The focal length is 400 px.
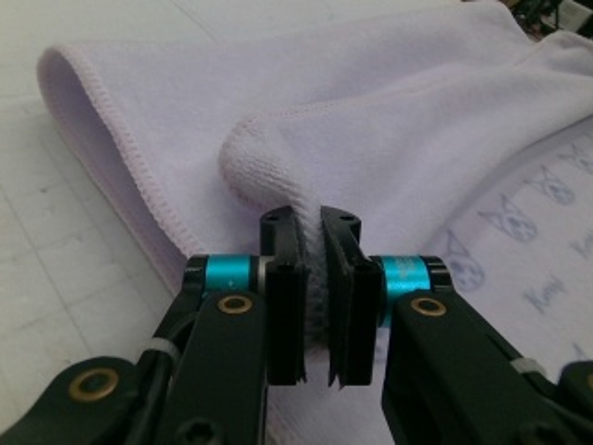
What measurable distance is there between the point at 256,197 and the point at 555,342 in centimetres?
13.1

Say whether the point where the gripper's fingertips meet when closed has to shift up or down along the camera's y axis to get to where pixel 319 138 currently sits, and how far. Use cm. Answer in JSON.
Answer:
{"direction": "up", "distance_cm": 3.9}

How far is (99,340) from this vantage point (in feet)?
0.36

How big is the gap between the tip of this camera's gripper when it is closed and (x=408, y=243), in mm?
49

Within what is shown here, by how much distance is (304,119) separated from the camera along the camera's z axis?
0.15 metres

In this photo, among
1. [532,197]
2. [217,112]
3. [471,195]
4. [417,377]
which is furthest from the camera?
[532,197]

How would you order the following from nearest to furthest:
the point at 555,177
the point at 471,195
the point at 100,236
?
the point at 100,236 → the point at 471,195 → the point at 555,177

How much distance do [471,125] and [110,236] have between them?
0.18m

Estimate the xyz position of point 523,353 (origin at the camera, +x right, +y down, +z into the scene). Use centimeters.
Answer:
(8.0, 4.6, 14.8)

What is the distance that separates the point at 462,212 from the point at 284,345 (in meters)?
0.14

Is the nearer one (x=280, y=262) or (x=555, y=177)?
(x=280, y=262)

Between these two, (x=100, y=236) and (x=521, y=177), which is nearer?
(x=100, y=236)

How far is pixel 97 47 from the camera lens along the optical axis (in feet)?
0.43

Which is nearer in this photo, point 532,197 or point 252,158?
point 252,158

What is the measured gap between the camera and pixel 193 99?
15.7 centimetres

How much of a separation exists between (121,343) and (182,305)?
0.05 metres

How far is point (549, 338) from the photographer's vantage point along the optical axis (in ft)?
0.53

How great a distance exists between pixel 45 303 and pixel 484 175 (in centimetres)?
18.4

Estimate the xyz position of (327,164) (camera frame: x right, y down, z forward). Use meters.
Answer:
(0.011, -0.021, 0.146)

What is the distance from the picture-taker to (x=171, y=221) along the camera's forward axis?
0.325ft

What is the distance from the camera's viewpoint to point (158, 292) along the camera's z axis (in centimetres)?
12.2

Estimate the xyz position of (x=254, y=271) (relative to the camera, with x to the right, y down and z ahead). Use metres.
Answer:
(-0.009, 0.010, 0.081)

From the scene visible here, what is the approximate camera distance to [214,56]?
0.18 m

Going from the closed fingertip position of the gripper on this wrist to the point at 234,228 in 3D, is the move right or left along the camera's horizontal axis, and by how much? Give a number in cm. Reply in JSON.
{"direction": "left", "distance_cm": 1.9}

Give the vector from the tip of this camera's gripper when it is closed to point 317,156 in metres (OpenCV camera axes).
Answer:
(0.006, -0.031, 0.031)

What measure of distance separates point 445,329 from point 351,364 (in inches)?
0.87

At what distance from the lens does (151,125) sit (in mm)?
128
